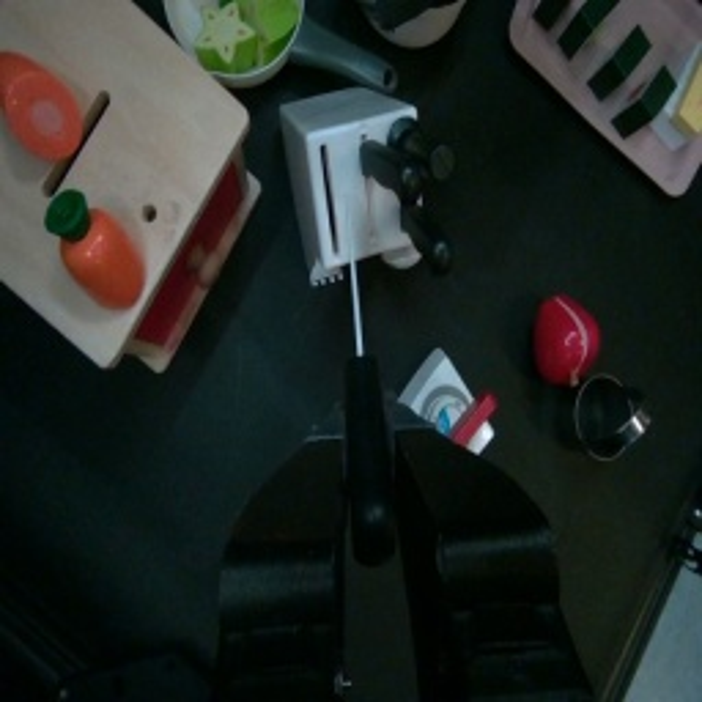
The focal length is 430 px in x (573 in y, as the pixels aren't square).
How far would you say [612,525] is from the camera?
1.351 ft

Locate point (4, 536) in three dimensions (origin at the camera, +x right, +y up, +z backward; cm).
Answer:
(-27.8, -10.9, -34.0)

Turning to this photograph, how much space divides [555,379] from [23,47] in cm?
42.3

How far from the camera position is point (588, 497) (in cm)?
40.9

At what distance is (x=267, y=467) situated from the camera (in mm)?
369

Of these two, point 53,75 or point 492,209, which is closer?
point 53,75

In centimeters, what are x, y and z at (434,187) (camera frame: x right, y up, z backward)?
(7.7, 11.7, -40.2)

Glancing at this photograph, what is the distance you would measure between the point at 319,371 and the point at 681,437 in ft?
1.19

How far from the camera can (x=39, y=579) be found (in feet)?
1.12

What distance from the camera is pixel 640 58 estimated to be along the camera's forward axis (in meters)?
0.40

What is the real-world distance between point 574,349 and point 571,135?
17.3cm

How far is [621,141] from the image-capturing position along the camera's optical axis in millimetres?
425

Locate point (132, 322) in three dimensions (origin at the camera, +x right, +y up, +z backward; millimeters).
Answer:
(-128, 14, -249)

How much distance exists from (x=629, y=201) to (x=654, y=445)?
0.603 feet

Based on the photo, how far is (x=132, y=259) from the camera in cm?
24.2

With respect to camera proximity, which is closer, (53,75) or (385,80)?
(53,75)

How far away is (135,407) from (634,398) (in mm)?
424

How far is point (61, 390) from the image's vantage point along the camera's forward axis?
13.83 inches

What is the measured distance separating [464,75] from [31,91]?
34.8 cm

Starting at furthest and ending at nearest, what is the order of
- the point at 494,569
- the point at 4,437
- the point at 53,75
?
the point at 4,437
the point at 53,75
the point at 494,569

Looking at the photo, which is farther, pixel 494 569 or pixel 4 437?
pixel 4 437

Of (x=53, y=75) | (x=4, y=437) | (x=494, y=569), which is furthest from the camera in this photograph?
(x=4, y=437)

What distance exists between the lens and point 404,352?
0.39m
